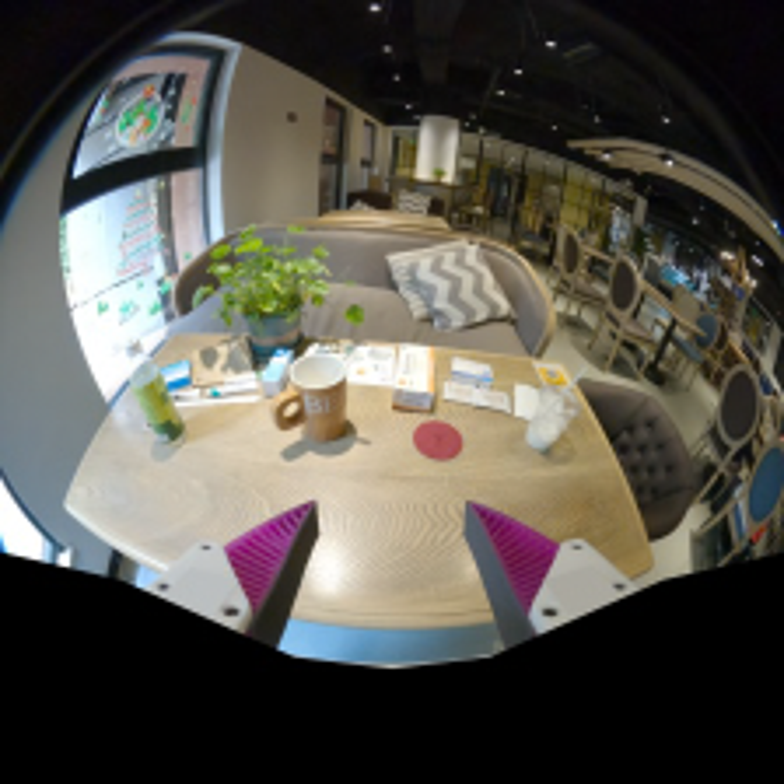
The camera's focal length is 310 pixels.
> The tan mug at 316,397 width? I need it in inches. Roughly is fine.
4
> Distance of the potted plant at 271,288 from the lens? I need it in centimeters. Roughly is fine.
55
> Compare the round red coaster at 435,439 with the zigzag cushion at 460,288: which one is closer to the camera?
round red coaster
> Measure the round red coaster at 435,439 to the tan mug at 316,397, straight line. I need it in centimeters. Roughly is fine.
23
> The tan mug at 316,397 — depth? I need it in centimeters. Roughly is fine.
44
